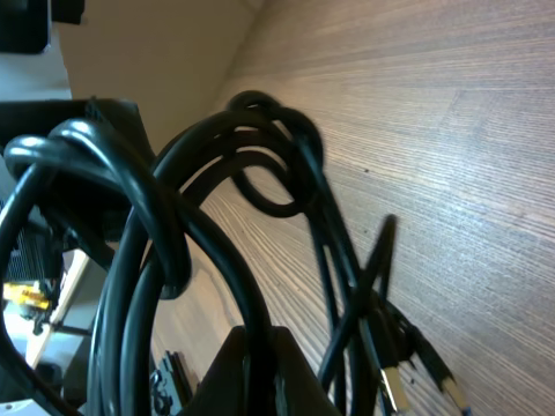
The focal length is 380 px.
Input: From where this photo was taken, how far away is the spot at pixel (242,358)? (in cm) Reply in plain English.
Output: From where the picture was taken, the spot at pixel (242,358) is about 7.4 cm away.
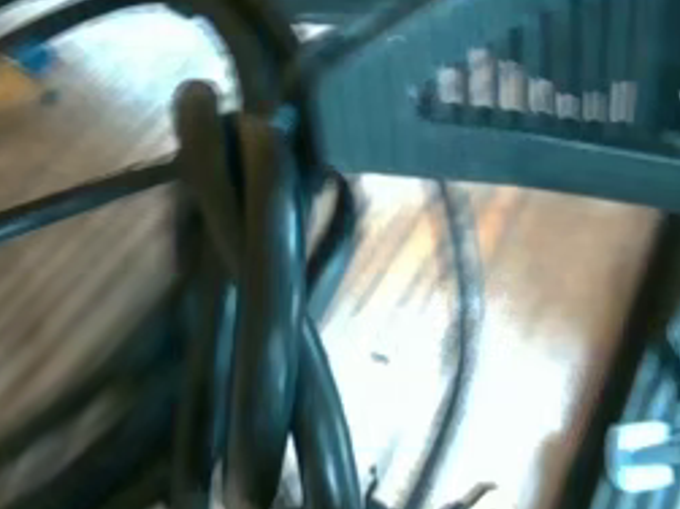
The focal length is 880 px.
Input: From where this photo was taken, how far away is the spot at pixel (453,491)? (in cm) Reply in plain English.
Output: From where the picture was taken, the spot at pixel (453,491) is about 31.9 cm away.
